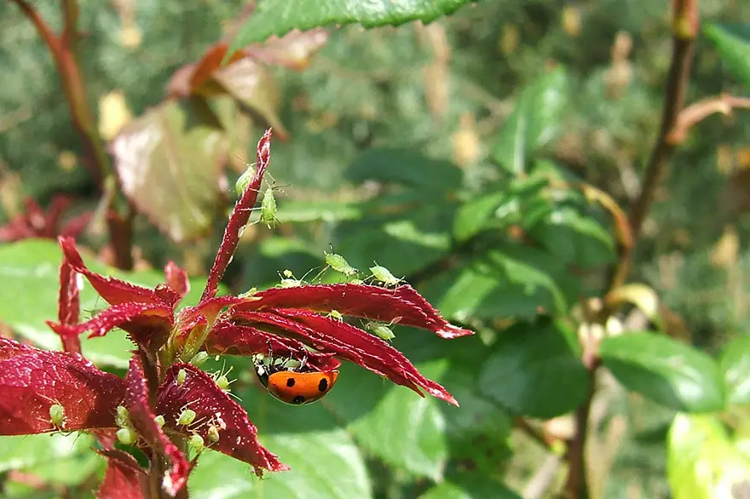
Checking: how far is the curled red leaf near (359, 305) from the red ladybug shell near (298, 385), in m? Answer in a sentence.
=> The straight-line distance between the curled red leaf near (359, 305) and the red ladybug shell near (298, 385) is 0.01 metres.
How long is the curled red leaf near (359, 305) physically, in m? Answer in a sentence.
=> The longest side of the curled red leaf near (359, 305) is approximately 0.02 metres.
